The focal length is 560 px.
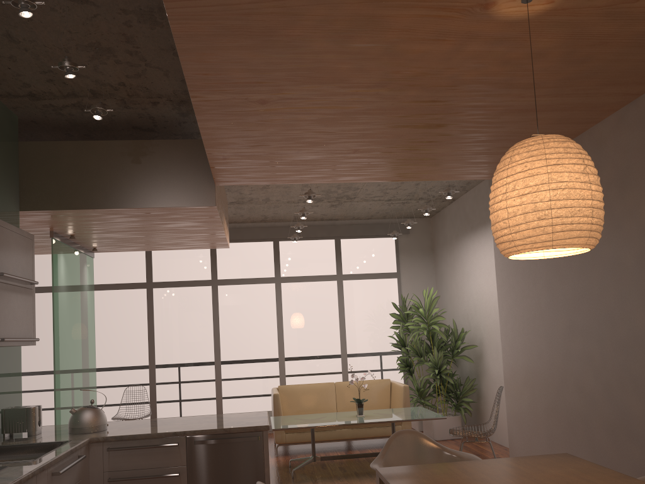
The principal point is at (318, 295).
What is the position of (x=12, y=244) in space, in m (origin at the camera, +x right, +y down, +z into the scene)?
(-1.89, -0.32, 3.42)

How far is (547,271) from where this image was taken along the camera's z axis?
4390 mm

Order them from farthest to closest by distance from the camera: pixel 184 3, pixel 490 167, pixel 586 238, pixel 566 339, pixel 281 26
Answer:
pixel 490 167, pixel 566 339, pixel 281 26, pixel 184 3, pixel 586 238

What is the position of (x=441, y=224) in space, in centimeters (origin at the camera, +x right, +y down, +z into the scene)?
(198, -114, 891)

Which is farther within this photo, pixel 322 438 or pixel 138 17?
pixel 322 438

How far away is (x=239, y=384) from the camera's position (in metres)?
8.87

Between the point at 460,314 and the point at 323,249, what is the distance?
2.45 m

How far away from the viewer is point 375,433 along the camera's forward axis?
718 centimetres

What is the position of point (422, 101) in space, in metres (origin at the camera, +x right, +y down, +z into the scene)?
(0.59, -1.11, 3.16)

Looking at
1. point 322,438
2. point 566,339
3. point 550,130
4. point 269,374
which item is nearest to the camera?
point 550,130

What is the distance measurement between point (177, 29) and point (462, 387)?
7075 millimetres

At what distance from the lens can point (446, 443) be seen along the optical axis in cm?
733

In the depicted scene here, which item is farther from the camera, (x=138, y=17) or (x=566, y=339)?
(x=566, y=339)

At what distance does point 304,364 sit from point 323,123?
5996mm

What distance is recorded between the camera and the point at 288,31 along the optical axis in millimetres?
2376

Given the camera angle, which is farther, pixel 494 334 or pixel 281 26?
pixel 494 334

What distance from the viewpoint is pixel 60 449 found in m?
3.34

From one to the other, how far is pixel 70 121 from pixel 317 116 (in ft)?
8.26

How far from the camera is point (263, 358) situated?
29.4 ft

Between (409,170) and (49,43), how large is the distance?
2690 millimetres

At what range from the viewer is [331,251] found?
9.20m

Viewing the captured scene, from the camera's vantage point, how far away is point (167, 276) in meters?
8.88

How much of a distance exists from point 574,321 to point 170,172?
3367 mm
